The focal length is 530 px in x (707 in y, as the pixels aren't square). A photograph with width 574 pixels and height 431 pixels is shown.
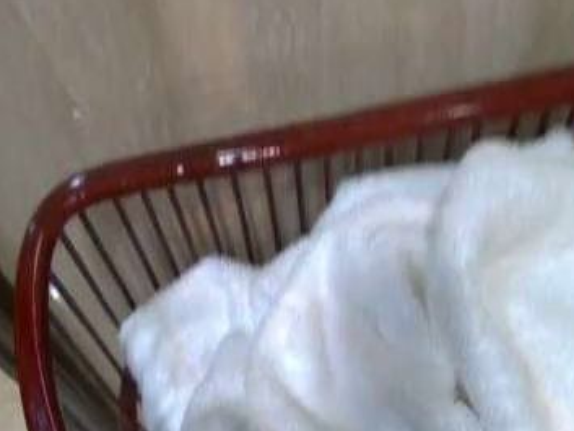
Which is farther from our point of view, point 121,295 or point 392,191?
point 121,295

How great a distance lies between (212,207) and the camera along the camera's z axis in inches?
13.22

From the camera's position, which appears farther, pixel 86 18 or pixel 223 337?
pixel 223 337

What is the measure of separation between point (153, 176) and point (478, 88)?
19.4cm

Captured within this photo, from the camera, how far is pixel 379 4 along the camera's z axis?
283 mm

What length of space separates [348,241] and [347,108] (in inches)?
2.43

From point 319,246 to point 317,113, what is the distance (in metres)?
0.060

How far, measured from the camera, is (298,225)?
35.5cm

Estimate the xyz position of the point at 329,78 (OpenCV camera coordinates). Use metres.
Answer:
(0.024, -0.058, 0.308)

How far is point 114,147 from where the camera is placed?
31.7cm

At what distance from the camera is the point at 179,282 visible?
14.28 inches

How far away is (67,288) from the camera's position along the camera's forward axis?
13.87 inches

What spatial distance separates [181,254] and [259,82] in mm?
110

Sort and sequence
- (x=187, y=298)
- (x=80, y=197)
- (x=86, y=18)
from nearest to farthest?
1. (x=86, y=18)
2. (x=80, y=197)
3. (x=187, y=298)

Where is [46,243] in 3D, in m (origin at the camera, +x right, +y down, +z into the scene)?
(-0.138, 0.012, 0.294)

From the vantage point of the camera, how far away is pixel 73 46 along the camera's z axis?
10.65 inches

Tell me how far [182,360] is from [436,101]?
0.203m

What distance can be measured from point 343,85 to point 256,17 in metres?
0.064

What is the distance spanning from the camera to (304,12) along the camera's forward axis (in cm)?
27.9

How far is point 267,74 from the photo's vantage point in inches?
11.80

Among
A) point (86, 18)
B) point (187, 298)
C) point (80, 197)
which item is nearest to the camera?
point (86, 18)

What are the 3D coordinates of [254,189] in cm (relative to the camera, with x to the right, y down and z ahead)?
(-2.1, -1.2, 33.0)
